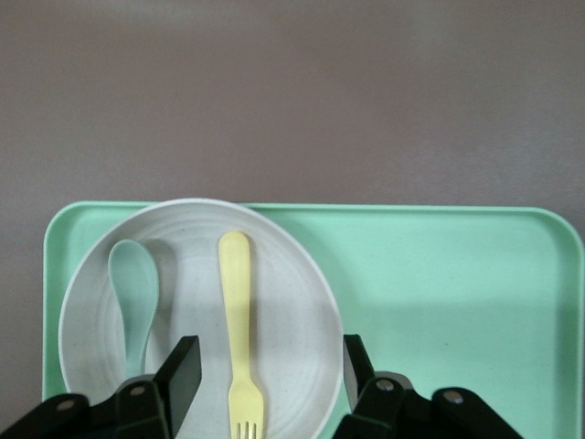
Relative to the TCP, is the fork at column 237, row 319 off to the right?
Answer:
No
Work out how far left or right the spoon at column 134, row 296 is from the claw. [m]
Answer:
0.10 m left
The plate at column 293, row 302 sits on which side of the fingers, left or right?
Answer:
Right
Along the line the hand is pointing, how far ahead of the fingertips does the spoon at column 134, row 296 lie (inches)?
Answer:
3 in
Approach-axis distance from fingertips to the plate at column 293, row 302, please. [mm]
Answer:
87 mm
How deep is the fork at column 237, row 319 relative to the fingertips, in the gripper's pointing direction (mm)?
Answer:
83 mm
